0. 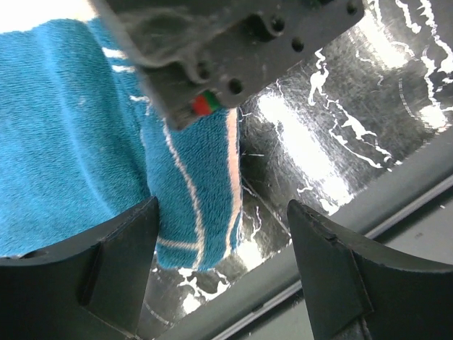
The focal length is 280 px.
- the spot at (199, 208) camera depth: 5.5 inches
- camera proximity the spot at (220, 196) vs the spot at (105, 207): the spot at (220, 196)
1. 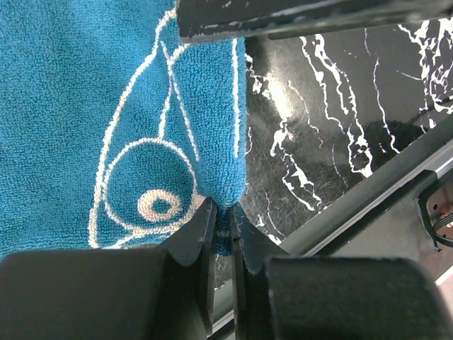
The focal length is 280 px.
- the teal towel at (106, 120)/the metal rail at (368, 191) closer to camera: the teal towel
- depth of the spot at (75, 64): 5.6 inches
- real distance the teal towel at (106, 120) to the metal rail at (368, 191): 8.9 inches
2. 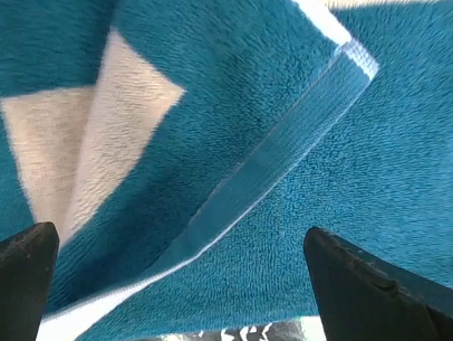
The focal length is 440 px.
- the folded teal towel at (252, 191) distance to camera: 6.9 inches
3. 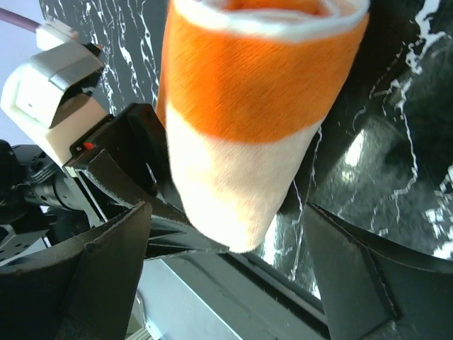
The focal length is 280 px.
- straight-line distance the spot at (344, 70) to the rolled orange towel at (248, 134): 2.1 inches
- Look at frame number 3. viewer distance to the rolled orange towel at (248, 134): 5.3 inches
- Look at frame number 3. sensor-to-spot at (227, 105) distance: 4.9 inches
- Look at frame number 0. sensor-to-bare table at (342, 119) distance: 7.2 inches
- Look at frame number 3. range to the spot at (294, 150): 5.9 inches
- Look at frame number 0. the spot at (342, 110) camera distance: 7.1 inches
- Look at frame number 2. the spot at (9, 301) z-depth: 4.1 inches
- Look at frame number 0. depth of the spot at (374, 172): 7.4 inches
